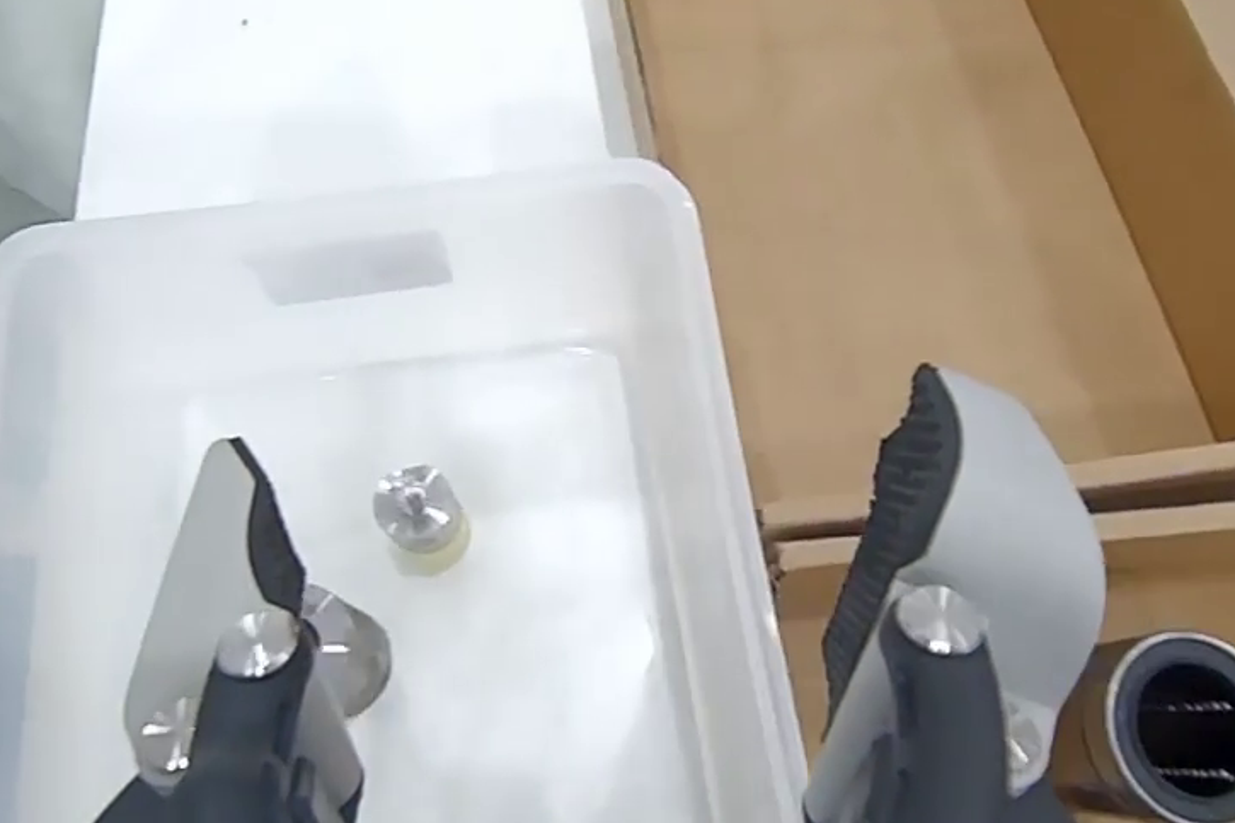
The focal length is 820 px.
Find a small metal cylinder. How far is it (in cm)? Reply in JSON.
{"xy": [1169, 726], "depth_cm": 22.7}
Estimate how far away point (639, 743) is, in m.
0.27
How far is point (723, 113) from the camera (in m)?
0.36
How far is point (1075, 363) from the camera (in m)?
0.32
